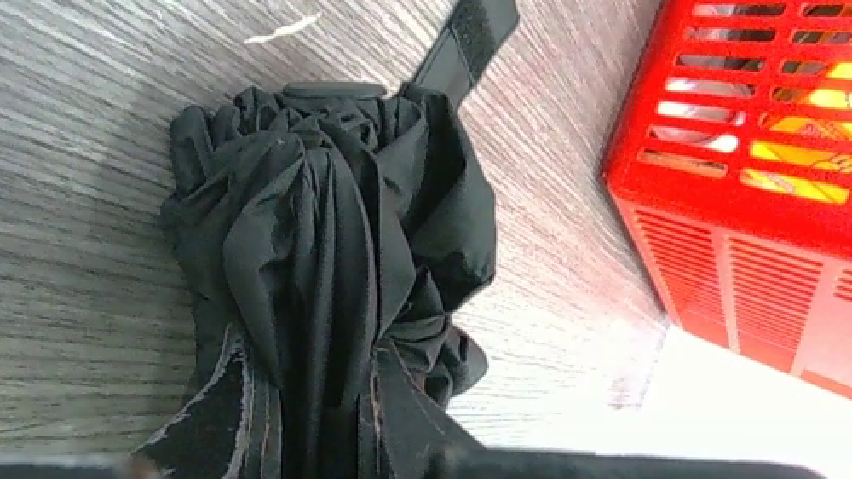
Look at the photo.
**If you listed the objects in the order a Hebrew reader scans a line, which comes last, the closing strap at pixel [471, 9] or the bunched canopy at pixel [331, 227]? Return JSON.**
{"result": "the bunched canopy"}

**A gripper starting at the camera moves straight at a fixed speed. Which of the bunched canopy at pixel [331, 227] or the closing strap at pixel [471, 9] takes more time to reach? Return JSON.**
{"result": "the closing strap"}

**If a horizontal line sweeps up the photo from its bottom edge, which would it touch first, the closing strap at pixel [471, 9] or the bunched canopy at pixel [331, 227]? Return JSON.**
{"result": "the bunched canopy"}

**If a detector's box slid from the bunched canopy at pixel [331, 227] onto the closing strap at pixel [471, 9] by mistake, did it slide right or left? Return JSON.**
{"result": "right"}

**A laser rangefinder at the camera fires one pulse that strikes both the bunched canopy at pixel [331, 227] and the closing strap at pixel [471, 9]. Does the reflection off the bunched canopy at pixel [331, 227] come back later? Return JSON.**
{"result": "no"}

